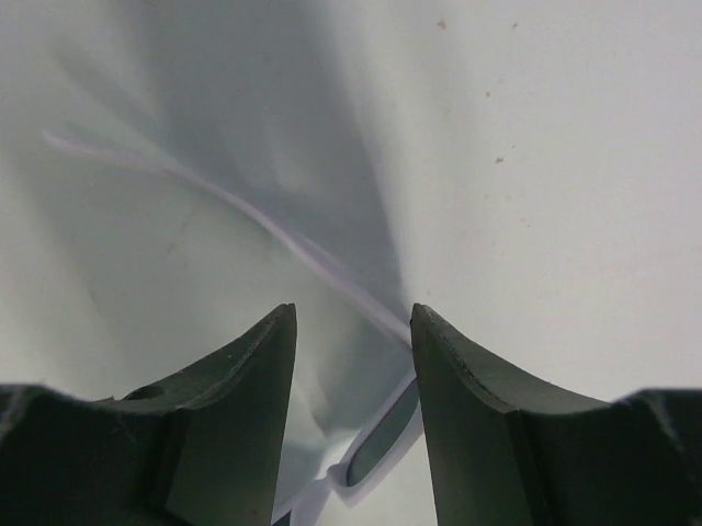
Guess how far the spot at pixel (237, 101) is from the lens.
13.8 centimetres.
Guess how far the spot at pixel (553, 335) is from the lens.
17.2 centimetres.
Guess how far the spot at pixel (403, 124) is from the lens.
14.2 centimetres.
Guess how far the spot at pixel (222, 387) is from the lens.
7.9 centimetres.
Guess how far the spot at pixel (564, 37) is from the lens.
13.4 centimetres.
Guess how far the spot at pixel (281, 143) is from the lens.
14.3 centimetres.
